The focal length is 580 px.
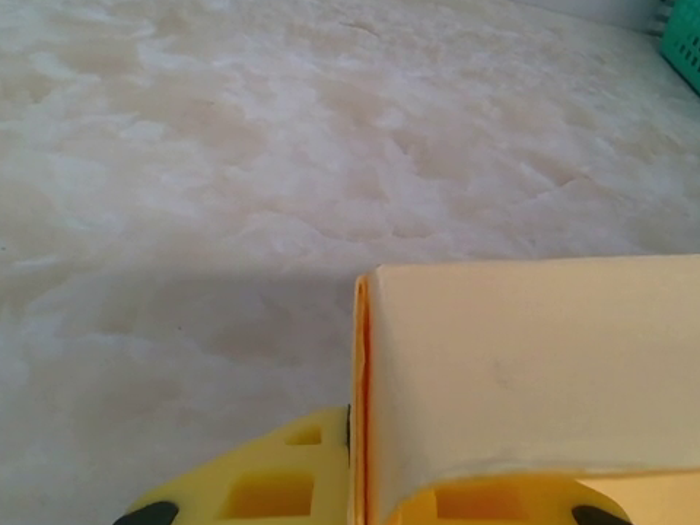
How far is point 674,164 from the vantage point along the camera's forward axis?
1.272 ft

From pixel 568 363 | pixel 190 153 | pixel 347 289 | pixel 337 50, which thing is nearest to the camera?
pixel 568 363

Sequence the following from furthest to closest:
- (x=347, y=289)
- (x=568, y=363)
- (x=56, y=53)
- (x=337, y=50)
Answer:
(x=337, y=50)
(x=56, y=53)
(x=347, y=289)
(x=568, y=363)

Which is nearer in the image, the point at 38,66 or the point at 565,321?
the point at 565,321

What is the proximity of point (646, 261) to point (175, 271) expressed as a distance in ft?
0.564

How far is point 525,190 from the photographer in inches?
12.41

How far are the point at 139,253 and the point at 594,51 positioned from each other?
17.25 inches

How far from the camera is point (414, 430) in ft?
0.192

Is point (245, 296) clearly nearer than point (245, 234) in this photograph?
Yes

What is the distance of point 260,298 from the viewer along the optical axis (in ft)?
0.716

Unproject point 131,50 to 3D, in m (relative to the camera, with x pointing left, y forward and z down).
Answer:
(0.114, 0.298, -0.111)

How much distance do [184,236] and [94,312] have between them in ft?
0.154

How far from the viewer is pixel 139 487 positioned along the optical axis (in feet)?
0.540

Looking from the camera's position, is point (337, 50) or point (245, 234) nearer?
point (245, 234)

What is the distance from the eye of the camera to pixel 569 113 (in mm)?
394

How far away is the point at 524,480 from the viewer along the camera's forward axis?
6.7 centimetres

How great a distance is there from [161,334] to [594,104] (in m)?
0.358

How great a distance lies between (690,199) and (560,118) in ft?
0.324

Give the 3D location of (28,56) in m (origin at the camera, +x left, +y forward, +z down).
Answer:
(0.154, 0.272, -0.099)

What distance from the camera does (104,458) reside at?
16.7 cm

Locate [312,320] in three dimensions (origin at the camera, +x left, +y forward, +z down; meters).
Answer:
(0.014, 0.218, 0.021)

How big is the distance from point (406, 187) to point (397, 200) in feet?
0.040

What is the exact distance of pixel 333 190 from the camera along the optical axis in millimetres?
270
